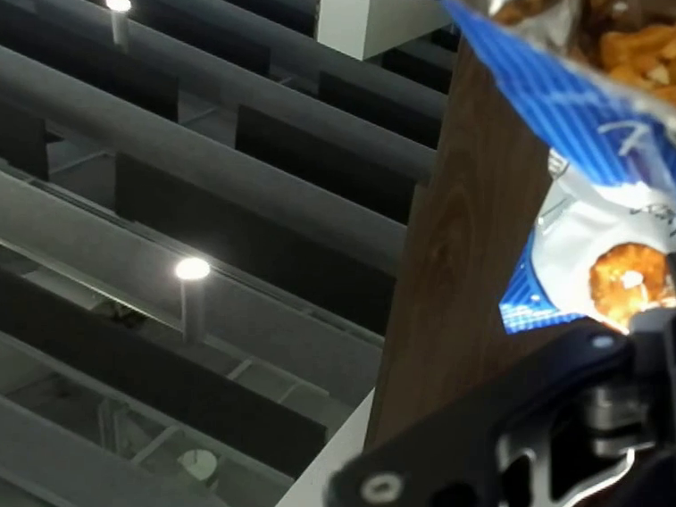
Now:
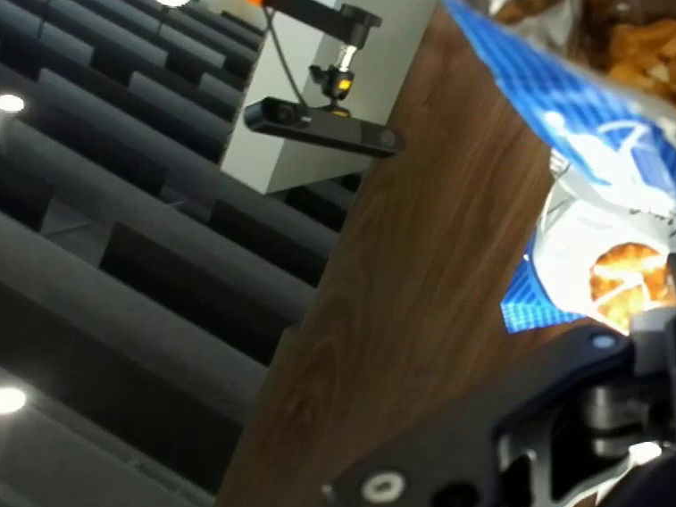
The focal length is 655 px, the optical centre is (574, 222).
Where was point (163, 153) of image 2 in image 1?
[263, 33]
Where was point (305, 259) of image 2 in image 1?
[414, 120]
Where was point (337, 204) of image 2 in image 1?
[431, 62]
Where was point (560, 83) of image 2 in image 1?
moved
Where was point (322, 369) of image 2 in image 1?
[456, 218]
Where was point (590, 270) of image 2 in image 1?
moved
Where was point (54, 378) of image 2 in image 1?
[226, 248]
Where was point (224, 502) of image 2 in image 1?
[393, 338]
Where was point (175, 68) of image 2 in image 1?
out of view
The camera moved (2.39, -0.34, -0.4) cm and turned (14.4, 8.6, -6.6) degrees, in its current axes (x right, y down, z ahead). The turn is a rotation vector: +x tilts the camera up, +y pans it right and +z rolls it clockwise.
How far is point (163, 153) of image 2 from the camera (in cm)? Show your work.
Match in image 1: (263, 33)
Lens distortion: small
Without the rotation = (263, 33) rotated by (-14.4, -8.6, 6.6) degrees = (167, 153)
Shift in x = 167 - 163 = 4 px, too small to triangulate
Depth ≈ 370.5 cm
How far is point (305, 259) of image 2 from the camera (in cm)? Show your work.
Match in image 1: (414, 120)
Lens distortion: small
Without the rotation = (414, 120) rotated by (-14.4, -8.6, 6.6) degrees = (311, 260)
Shift in x = 311 - 305 = 6 px, too small to triangulate
Depth ≈ 364.1 cm
